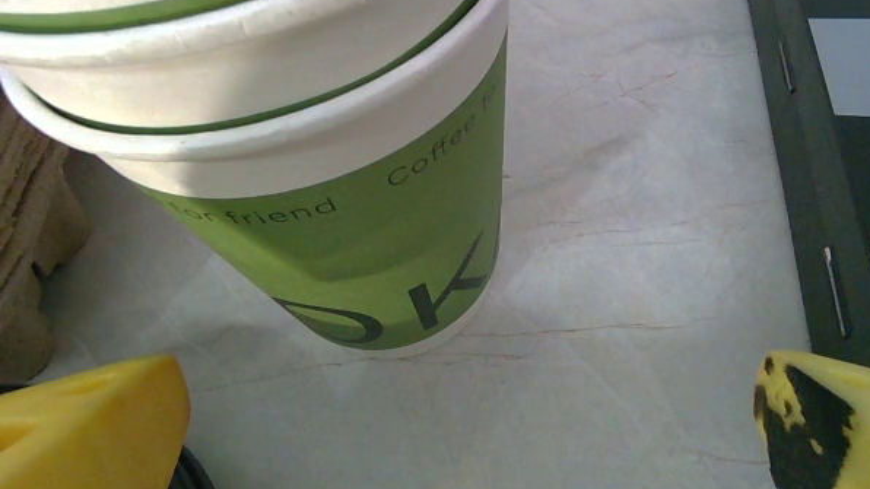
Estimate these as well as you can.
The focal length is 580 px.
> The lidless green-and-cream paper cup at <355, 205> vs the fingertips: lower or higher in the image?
In the image, the lidless green-and-cream paper cup at <355, 205> appears higher than the fingertips.
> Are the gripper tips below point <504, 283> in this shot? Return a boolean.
True.
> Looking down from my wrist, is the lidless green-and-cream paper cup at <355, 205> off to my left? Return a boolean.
True
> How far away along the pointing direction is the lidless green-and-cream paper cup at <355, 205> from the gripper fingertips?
Close to 0.5 inches.
